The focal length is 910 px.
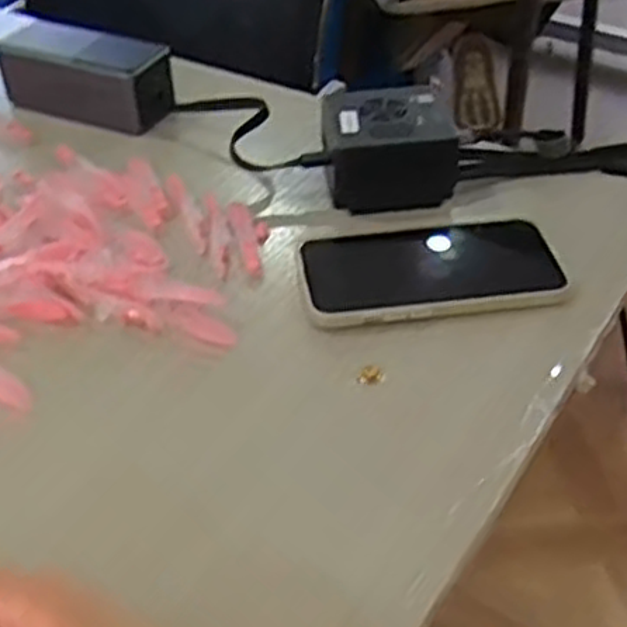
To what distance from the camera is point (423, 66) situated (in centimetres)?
197.7

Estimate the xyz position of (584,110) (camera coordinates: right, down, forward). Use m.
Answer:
(0.527, -0.396, 1.807)

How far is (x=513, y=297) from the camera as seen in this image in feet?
1.62

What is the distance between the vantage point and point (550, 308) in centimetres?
49.2

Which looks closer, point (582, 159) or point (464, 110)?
point (582, 159)

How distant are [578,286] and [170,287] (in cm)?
22.2

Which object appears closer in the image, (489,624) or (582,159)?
(582,159)

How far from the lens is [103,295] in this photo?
500mm

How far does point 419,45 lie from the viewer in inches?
72.78

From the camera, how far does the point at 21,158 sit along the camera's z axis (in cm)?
63.1

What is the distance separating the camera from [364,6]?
69.57 inches

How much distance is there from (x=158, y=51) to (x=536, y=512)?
0.91m

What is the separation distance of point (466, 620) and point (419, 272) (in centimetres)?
69.3

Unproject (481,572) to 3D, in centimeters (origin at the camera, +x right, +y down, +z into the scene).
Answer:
(23.0, 35.5, 124.6)

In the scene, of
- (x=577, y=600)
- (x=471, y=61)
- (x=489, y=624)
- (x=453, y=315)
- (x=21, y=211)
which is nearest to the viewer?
(x=453, y=315)

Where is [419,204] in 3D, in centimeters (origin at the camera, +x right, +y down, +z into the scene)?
(6.5, -6.7, 56.4)

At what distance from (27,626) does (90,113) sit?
1.498 feet

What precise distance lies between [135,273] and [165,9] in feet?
4.37

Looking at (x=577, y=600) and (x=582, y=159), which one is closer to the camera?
(x=582, y=159)

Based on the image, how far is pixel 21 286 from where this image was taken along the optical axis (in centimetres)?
50.6

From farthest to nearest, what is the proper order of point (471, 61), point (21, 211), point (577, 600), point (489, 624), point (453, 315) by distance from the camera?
point (471, 61)
point (577, 600)
point (489, 624)
point (21, 211)
point (453, 315)

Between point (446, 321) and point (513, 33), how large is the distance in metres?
1.16

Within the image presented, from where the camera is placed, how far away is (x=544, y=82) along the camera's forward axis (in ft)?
7.37
